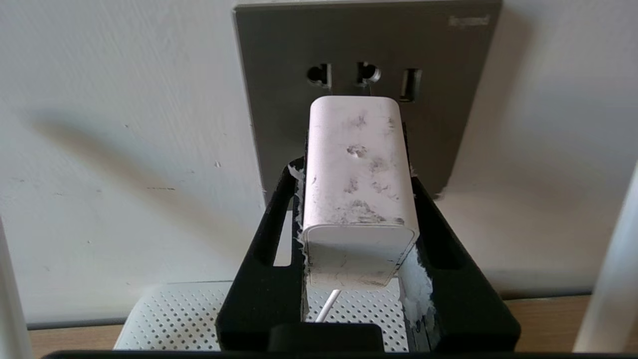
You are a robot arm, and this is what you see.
- Estimate the camera's range to the spot at pixel (504, 241).
[A] 19.0 cm [B] 34.3 cm
- A
- Estimate the camera's range to the spot at pixel (458, 54).
[A] 21.7 cm [B] 11.1 cm
- B
- Estimate the camera's range to the spot at pixel (139, 185).
[A] 27.0 cm [B] 15.4 cm [C] 8.8 cm
- B
- Estimate the camera's range to the spot at pixel (206, 339).
[A] 8.4 cm [B] 12.1 cm [C] 17.5 cm
- C
- Estimate the camera's range to the spot at pixel (269, 137).
[A] 7.2 cm [B] 13.0 cm [C] 23.5 cm [D] 4.0 cm
- B
- Estimate the camera's range to the spot at pixel (27, 69).
[A] 5.7 cm [B] 8.2 cm [C] 11.8 cm
- C
- Work out how far the spot at pixel (411, 222) is from the camera's viewpoint.
[A] 8.4 cm [B] 12.4 cm [C] 5.7 cm [D] 18.2 cm
- A
- Give me the direct distance from the spot at pixel (458, 54) to the spot at pixel (206, 339).
[A] 18.1 cm [B] 11.7 cm
- A
